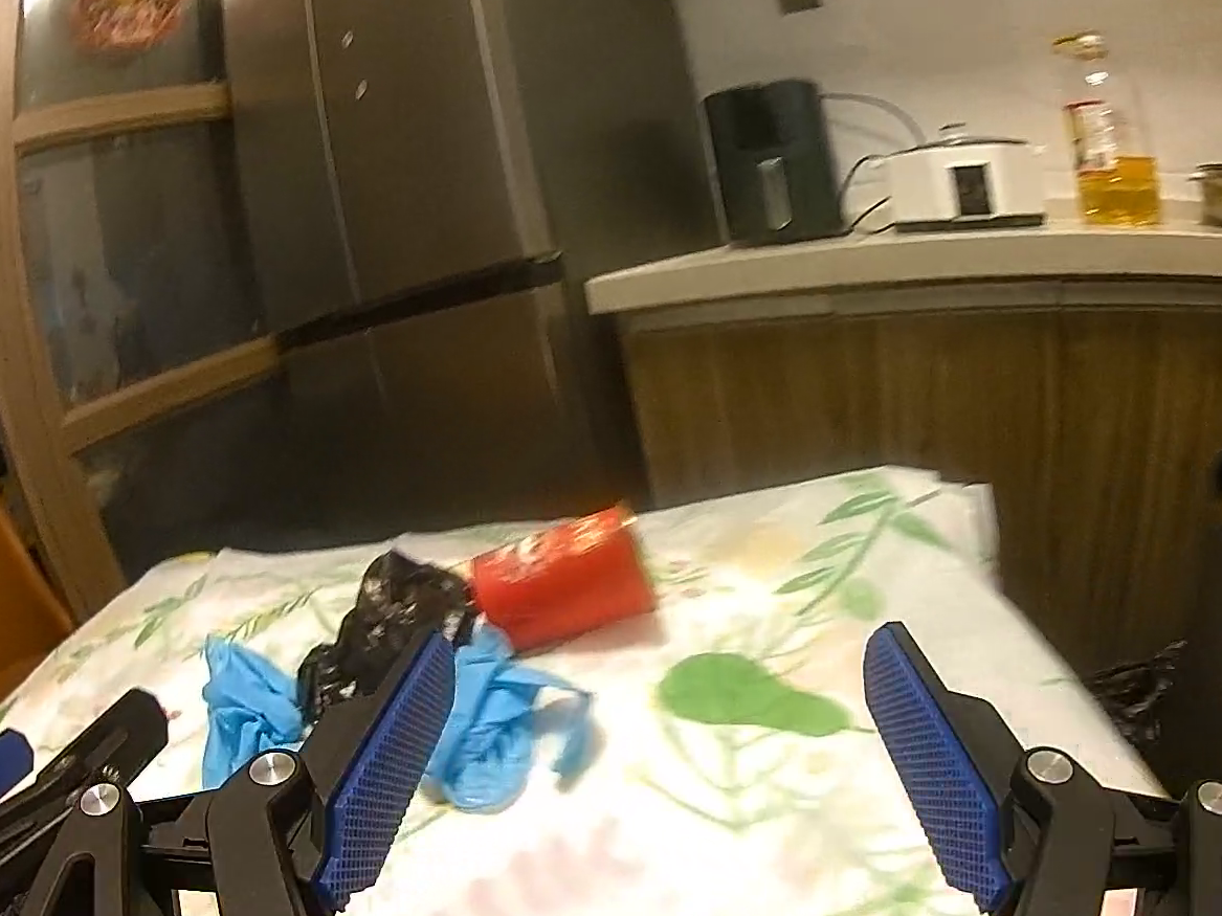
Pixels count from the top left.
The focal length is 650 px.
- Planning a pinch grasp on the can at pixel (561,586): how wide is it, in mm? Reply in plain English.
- The span of the can at pixel (561,586) from edge to edge is 56 mm.
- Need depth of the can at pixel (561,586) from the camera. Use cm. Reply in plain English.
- Relative to the camera, the can at pixel (561,586) sits at a depth of 30 cm.
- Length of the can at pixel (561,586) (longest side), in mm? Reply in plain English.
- The maximum extent of the can at pixel (561,586) is roughly 84 mm.
